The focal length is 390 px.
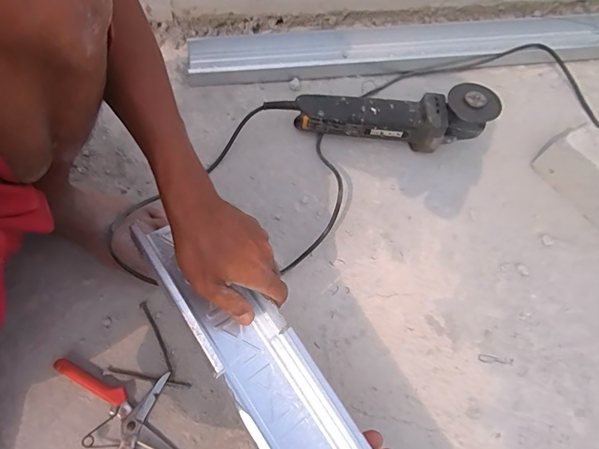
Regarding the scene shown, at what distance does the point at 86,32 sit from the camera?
0.19m

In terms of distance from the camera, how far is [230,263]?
326 millimetres

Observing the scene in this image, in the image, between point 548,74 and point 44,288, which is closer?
point 44,288

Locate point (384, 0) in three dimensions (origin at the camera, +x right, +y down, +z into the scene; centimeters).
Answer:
(15.0, -40.0, 70.8)

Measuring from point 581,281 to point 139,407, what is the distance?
1.908 ft

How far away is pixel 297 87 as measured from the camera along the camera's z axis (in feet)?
2.18

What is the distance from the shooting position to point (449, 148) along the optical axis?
62.7cm

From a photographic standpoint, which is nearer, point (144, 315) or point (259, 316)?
point (259, 316)

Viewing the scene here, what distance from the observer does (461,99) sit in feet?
1.83

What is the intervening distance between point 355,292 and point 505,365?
0.641 feet

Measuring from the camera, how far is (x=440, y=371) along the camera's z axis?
1.569 ft

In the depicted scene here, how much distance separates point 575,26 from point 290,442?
830 mm

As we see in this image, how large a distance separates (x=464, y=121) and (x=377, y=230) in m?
0.20

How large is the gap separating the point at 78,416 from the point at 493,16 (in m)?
0.93

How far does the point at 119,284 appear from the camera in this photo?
483 millimetres

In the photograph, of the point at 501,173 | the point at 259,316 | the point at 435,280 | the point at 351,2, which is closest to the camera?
the point at 259,316

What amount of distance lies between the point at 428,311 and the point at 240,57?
497mm

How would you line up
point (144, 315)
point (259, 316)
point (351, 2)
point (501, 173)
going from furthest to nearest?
point (351, 2)
point (501, 173)
point (144, 315)
point (259, 316)

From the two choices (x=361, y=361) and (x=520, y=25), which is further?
(x=520, y=25)

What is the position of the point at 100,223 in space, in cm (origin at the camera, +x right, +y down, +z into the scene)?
(-24.6, -0.1, 46.3)

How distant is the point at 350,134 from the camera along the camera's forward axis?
59.1 centimetres

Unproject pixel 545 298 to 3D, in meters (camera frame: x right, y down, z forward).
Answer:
(0.319, 0.096, 0.531)

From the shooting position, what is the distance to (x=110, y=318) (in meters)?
0.47
